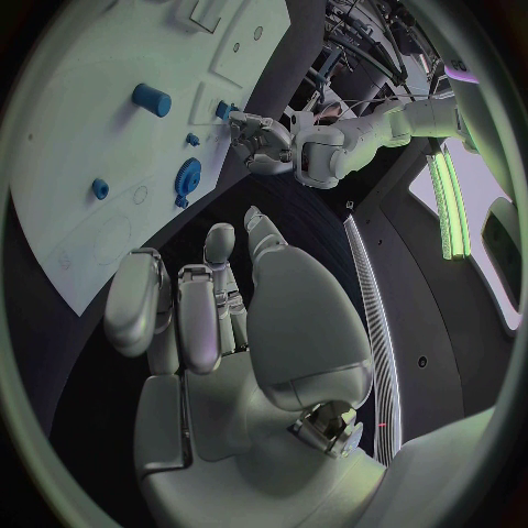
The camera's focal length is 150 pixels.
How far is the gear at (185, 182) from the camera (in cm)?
24.5
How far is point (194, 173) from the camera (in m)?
0.23
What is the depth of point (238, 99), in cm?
22.0
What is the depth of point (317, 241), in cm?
158.4
